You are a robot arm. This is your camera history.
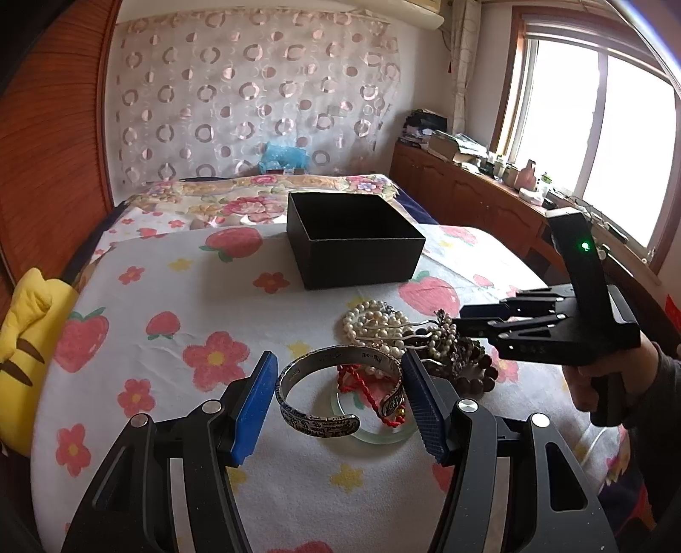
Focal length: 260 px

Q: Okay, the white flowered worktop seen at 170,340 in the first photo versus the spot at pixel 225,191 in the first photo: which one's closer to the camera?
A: the white flowered worktop seen at 170,340 in the first photo
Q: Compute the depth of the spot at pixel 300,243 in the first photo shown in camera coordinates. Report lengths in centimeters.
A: 26.4 cm
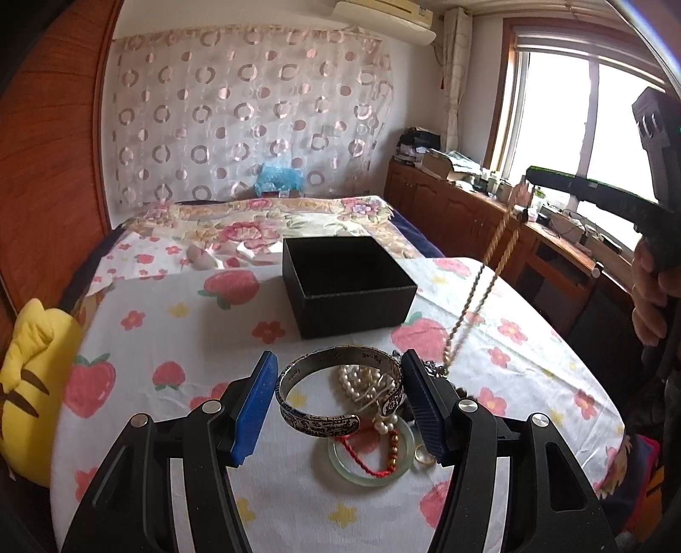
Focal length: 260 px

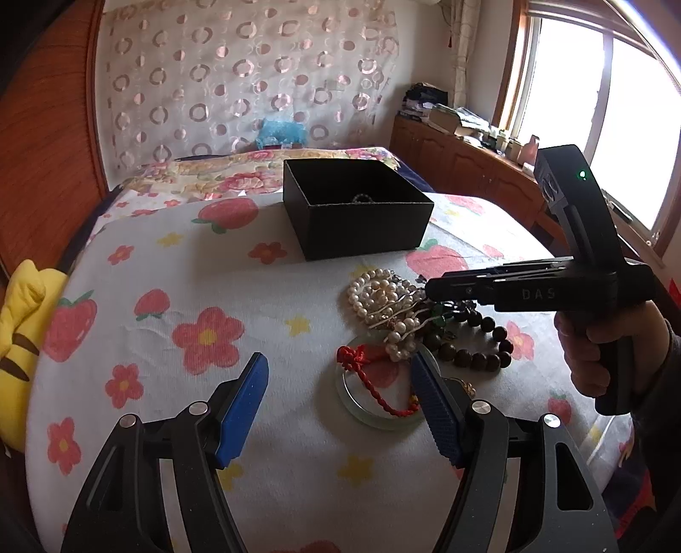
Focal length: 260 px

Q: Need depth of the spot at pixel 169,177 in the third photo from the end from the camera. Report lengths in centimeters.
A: 160.7 cm
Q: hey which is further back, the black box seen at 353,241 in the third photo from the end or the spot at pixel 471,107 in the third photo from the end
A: the spot at pixel 471,107 in the third photo from the end
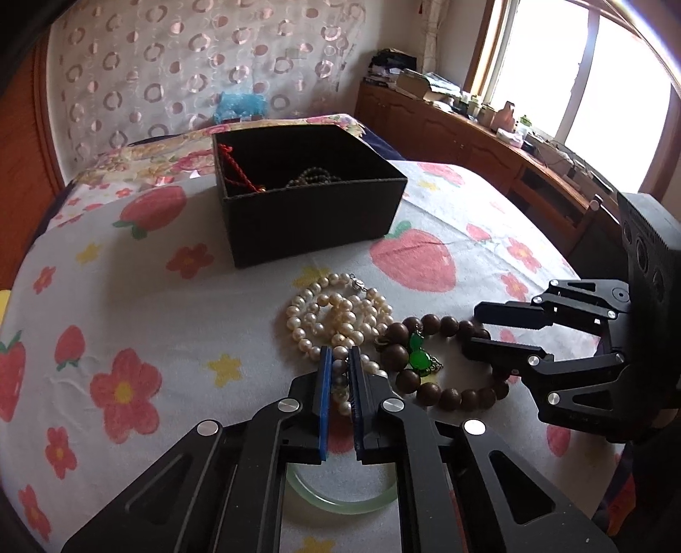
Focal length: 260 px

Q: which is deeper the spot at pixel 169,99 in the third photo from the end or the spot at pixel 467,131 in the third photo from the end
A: the spot at pixel 467,131 in the third photo from the end
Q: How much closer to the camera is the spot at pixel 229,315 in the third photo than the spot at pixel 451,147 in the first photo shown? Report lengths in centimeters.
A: 131.3 cm
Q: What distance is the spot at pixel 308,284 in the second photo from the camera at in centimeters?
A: 34.2 cm
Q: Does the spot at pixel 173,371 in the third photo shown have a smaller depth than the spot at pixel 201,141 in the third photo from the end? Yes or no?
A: yes
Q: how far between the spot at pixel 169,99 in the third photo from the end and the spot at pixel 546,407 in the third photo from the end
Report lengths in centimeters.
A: 233.8 cm
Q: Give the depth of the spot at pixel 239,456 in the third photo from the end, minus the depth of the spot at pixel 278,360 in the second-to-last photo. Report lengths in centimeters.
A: -10.1 cm
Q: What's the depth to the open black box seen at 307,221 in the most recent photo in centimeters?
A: 16.5 cm
